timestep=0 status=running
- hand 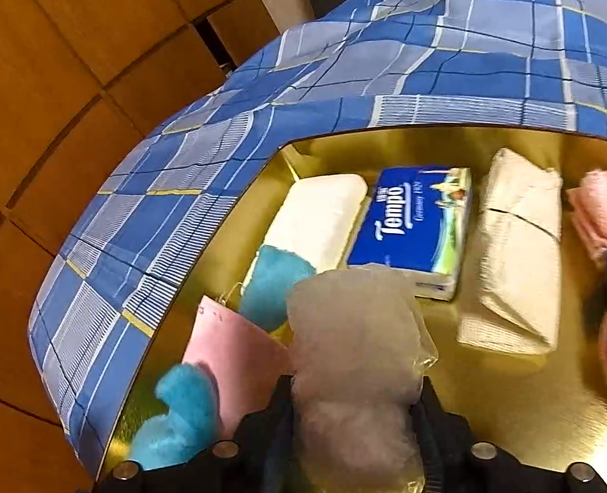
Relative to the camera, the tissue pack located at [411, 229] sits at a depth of 15.7 centimetres.
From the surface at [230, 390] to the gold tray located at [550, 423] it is 13.5 centimetres.
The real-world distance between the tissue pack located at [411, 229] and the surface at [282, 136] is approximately 23.5 centimetres.
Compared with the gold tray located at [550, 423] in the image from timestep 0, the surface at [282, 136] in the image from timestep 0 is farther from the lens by 25.1 centimetres.
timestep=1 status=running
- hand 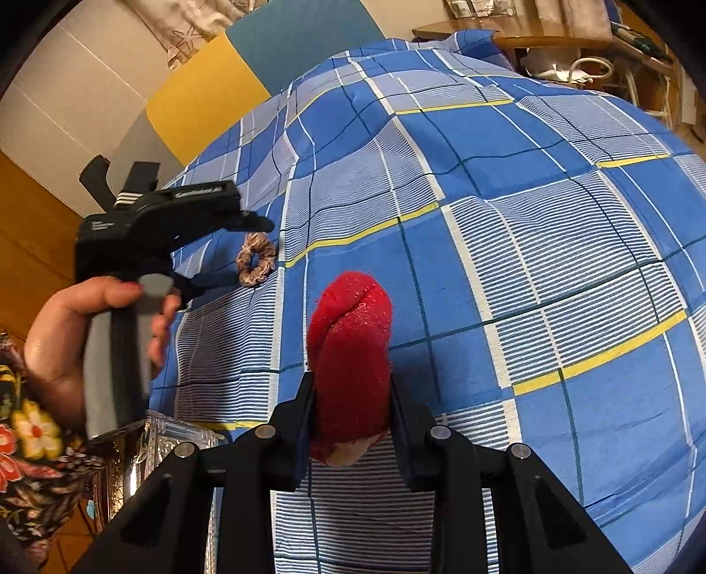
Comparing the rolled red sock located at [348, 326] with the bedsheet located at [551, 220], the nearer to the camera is the rolled red sock.
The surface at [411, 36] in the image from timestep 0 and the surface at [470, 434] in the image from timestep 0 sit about 48.2 centimetres from each other.
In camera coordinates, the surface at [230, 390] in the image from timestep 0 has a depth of 12.4 centimetres.
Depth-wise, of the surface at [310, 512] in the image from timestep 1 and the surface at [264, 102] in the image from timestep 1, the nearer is the surface at [310, 512] in the image from timestep 1.
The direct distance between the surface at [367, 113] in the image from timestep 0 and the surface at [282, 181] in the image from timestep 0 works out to 11.8 centimetres.
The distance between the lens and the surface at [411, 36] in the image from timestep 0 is 39.3 centimetres.
